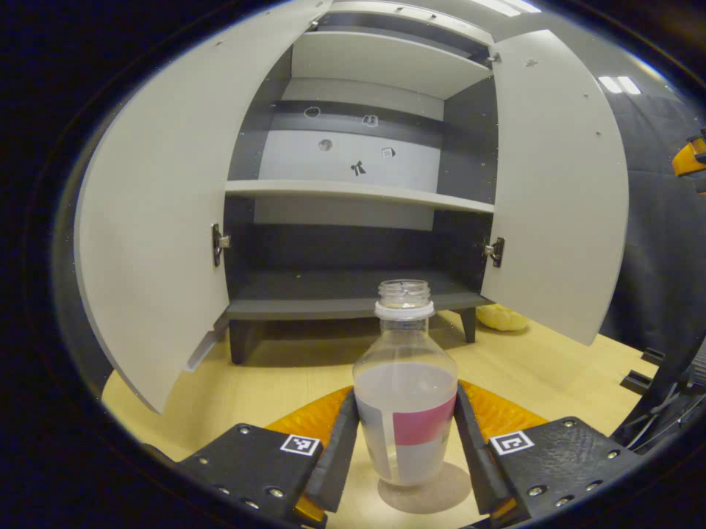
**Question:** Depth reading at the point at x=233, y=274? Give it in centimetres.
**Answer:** 37.6cm

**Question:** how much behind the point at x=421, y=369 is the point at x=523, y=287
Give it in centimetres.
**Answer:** 23.3cm

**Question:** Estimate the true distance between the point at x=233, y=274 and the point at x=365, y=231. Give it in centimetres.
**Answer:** 35.6cm

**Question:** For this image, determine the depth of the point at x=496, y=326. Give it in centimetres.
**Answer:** 45.9cm

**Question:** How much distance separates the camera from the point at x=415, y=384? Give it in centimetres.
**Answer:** 9.5cm

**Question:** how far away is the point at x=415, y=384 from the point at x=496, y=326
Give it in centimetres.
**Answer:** 48.4cm

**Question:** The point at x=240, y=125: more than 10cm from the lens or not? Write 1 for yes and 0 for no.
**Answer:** 1

